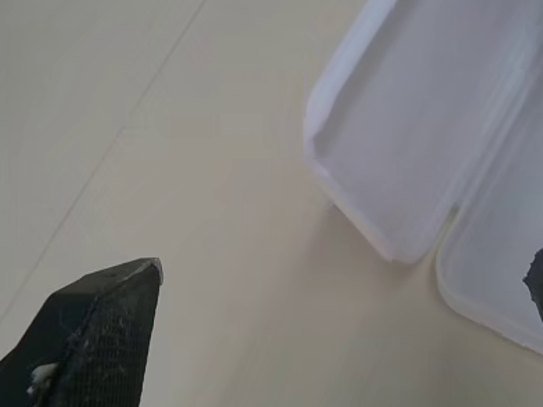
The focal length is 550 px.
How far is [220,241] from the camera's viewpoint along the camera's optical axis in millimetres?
258

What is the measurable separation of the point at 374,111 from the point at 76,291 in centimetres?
10.7

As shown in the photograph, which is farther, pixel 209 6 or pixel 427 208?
pixel 209 6

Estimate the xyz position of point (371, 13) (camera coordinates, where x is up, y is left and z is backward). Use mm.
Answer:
(50, -27, -147)

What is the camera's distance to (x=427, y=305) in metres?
0.214

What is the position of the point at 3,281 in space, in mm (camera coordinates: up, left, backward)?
(-43, 144, -303)

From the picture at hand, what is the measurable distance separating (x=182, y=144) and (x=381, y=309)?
5.44 inches

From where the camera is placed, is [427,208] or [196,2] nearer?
[427,208]

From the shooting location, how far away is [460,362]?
202 millimetres

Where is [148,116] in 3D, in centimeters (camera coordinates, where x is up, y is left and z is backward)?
(4.8, 6.7, -31.2)

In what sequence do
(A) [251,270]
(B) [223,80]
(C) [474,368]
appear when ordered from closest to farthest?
(C) [474,368] → (A) [251,270] → (B) [223,80]

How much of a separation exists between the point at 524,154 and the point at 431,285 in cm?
6.6

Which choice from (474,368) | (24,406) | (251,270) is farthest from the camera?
(251,270)

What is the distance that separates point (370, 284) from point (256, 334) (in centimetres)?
5.3

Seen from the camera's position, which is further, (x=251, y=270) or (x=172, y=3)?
(x=172, y=3)

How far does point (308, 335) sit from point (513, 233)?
9.2 centimetres

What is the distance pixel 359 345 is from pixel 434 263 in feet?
0.146

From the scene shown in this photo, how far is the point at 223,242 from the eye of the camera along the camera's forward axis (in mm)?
257

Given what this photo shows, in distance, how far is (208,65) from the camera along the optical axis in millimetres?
311

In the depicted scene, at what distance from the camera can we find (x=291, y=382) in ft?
0.730

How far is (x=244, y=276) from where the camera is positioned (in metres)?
0.247

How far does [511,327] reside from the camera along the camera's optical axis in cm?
19.8

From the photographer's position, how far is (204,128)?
29.2cm
